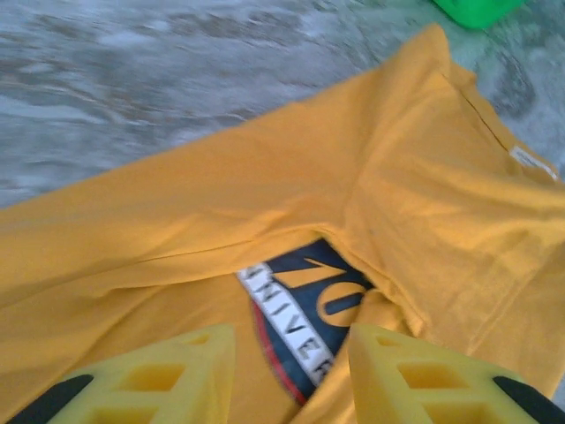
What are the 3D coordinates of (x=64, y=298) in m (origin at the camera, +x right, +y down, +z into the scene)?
(-0.107, 0.041, 0.165)

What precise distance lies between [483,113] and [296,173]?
0.219 m

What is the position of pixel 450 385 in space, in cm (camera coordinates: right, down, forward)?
(3.0, 3.2, 6.4)

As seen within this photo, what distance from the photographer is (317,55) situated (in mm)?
306

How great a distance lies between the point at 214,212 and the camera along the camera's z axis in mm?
194

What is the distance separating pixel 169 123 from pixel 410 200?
17.3 centimetres

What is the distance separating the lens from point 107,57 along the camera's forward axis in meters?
0.242

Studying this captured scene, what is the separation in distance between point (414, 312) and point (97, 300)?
17.5 centimetres

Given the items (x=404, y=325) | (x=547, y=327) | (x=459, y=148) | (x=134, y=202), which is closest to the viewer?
(x=134, y=202)

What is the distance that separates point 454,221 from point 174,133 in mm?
202

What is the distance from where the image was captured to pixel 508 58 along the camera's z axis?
398 mm

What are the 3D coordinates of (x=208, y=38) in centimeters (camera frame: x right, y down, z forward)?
(-6.3, -14.1, 27.8)

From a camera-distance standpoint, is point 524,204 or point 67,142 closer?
point 67,142

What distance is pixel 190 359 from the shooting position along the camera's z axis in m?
0.068

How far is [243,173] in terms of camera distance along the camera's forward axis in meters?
0.216

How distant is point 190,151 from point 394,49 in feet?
0.799

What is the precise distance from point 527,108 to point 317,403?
0.369 m

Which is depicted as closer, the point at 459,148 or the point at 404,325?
the point at 404,325

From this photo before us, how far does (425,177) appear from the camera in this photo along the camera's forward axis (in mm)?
253

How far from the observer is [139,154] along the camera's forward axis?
217mm

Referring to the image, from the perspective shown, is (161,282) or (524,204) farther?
(524,204)

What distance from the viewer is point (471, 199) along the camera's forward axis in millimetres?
252

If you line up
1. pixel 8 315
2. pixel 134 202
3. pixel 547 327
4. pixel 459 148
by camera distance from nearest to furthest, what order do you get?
pixel 8 315, pixel 134 202, pixel 547 327, pixel 459 148
